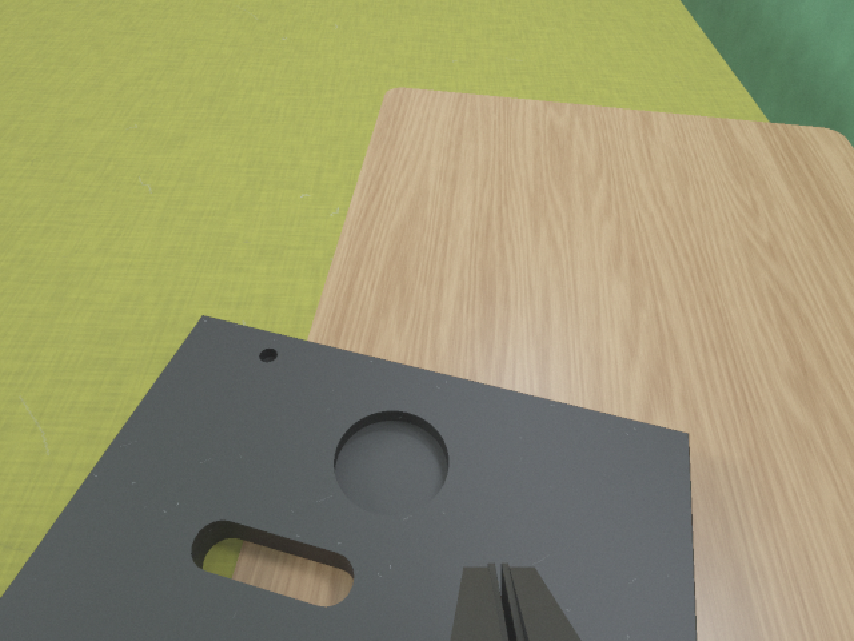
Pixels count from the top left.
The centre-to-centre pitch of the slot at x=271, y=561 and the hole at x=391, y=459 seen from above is 1.6 inches.
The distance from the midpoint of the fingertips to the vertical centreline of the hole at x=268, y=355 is 4.2 inches.
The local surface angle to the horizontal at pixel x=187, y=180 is 0 deg.
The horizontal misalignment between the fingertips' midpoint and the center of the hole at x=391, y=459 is 2.1 inches.
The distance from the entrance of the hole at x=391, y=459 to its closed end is 0.2 inches.
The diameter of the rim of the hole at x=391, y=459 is 1.3 inches.
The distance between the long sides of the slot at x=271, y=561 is 0.5 inches.
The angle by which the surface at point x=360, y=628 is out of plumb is 90 deg.
